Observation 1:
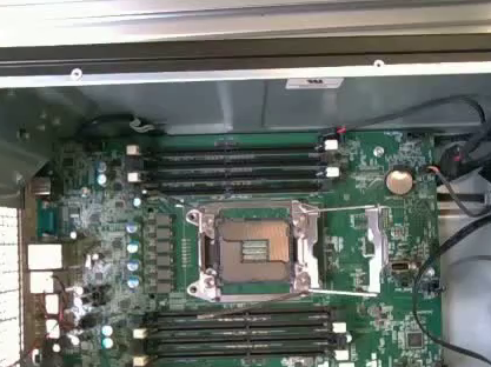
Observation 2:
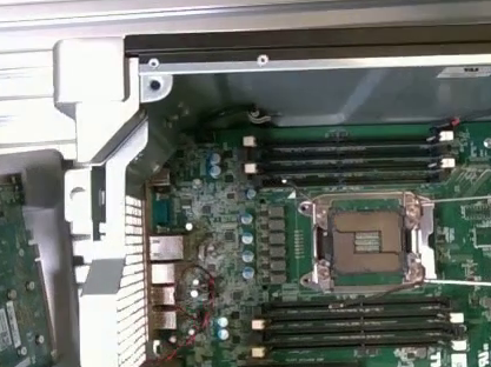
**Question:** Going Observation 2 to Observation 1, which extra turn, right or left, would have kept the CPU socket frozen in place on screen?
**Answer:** Left.

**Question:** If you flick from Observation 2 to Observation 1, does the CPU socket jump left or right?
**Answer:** Left.

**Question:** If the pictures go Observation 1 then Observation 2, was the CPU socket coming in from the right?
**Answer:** No.

